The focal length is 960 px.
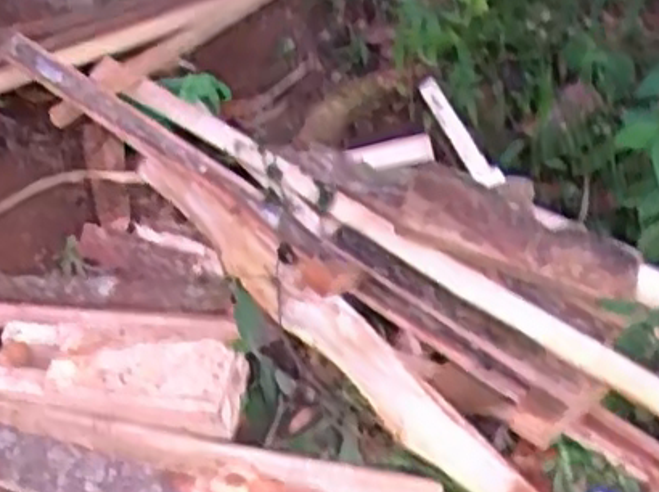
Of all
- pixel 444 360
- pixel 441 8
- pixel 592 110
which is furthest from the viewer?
pixel 441 8

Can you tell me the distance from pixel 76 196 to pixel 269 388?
1.409 ft

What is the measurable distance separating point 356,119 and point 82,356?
552 mm

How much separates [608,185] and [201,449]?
0.594 metres

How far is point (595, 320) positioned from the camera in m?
0.933

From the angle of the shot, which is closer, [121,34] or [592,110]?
[592,110]

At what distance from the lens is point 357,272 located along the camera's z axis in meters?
1.007

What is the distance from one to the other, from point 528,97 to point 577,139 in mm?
105

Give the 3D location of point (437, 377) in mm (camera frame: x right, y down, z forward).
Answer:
(116, 140, 1037)

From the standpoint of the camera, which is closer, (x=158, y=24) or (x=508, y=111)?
(x=508, y=111)

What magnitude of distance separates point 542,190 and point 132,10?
778 millimetres

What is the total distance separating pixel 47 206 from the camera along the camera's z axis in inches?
46.51

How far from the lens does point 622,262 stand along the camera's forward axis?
939 mm

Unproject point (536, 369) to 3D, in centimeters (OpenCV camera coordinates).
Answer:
(19.7, 11.7, 93.1)

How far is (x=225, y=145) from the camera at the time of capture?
1.203 meters

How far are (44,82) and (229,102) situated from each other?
299mm

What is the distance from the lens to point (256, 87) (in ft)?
4.858

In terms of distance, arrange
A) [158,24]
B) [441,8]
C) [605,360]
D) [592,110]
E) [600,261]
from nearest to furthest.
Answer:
[605,360] → [600,261] → [592,110] → [441,8] → [158,24]

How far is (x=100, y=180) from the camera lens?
4.084 ft

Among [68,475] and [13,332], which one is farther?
[13,332]

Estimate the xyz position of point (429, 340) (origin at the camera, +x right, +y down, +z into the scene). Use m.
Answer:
(0.105, 0.099, 1.019)

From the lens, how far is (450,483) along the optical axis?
909 millimetres

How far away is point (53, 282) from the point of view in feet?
3.530
